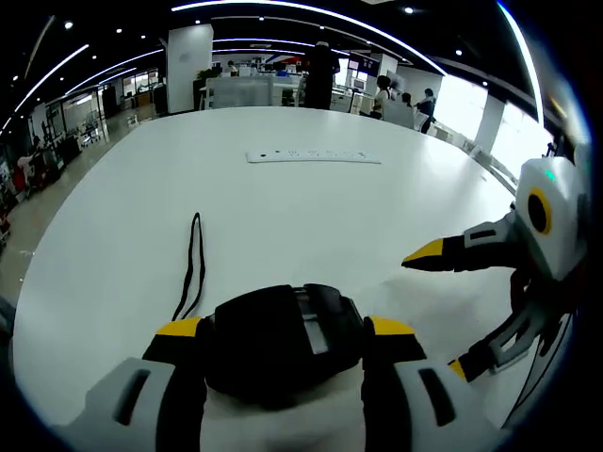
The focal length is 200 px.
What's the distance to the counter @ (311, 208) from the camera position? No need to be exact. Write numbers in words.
Ten inches
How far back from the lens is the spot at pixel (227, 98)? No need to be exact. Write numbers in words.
Forty-five inches
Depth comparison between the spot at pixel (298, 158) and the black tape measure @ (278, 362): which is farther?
The spot at pixel (298, 158)
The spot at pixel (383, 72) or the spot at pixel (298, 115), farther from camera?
The spot at pixel (383, 72)
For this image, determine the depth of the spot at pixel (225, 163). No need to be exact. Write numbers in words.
Thirteen inches
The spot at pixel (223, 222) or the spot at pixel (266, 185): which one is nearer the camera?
The spot at pixel (223, 222)
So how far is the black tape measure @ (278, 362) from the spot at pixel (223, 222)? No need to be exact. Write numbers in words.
Seven inches
